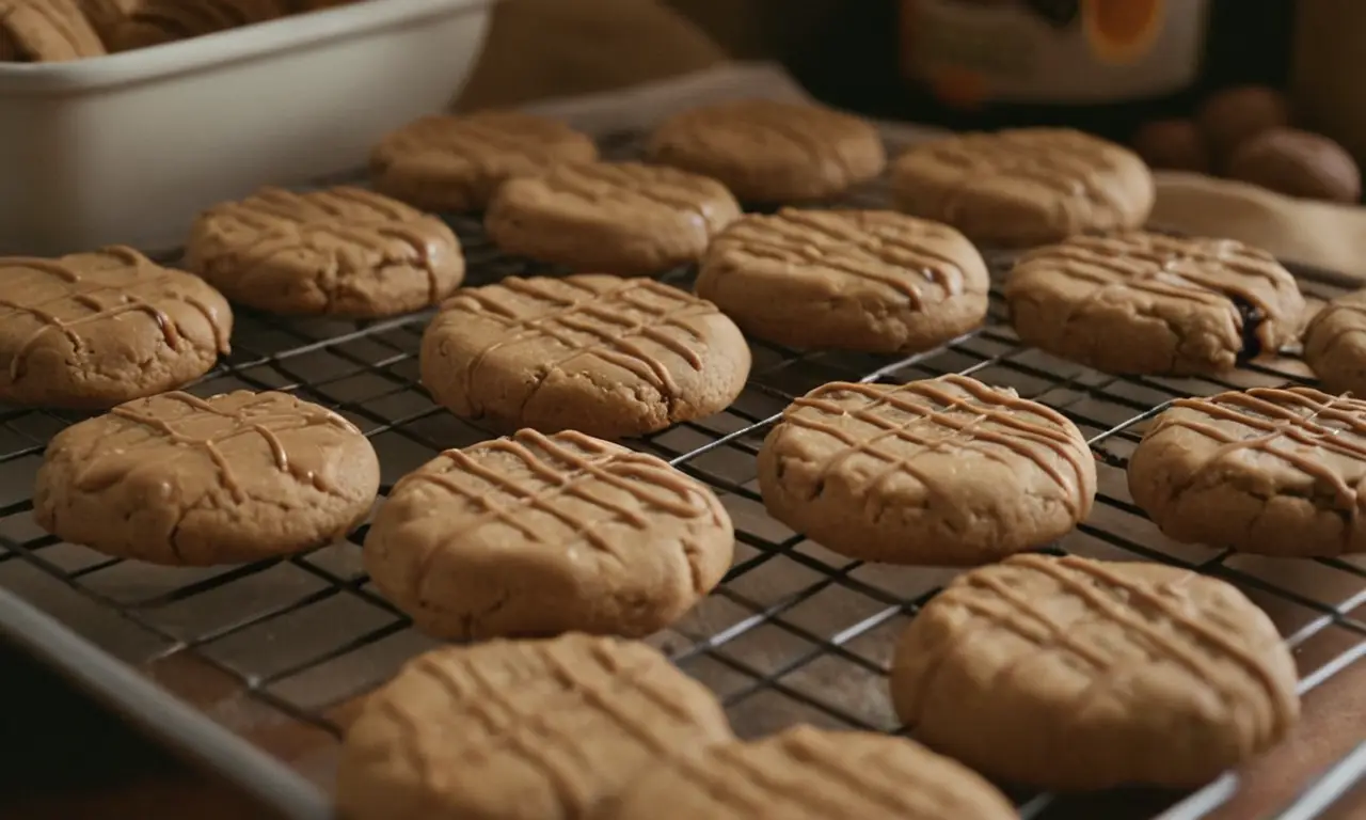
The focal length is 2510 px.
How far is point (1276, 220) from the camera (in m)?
0.659
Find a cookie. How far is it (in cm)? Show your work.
Position in the image: (1093, 675)
Edge pixels: (893, 664), (1292, 683)
Apparent size = sqrt((1292 - 893)^2 + (683 - 664)^2) = 399 px
True size: about 6.7 cm
Depth = focal length * true size / apparent size = 2510 * 6.7 / 399 = 42.1 cm
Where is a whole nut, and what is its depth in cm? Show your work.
Position in the image: (1240, 116)
Edge pixels: (1204, 131), (1284, 98)
Apparent size = sqrt((1284 - 1204)^2 + (131 - 98)^2) = 87 px
True size: about 2.6 cm
Depth = focal length * true size / apparent size = 2510 * 2.6 / 87 = 75.0 cm
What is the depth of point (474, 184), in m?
0.659
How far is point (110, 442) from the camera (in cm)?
48.8
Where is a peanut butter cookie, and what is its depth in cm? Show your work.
Position in the image: (925, 472)
Edge pixels: (759, 463), (1094, 477)
Apparent size = sqrt((1094 - 759)^2 + (477 - 463)^2) = 335 px
True size: about 6.5 cm
Depth = focal length * true size / apparent size = 2510 * 6.5 / 335 = 48.7 cm
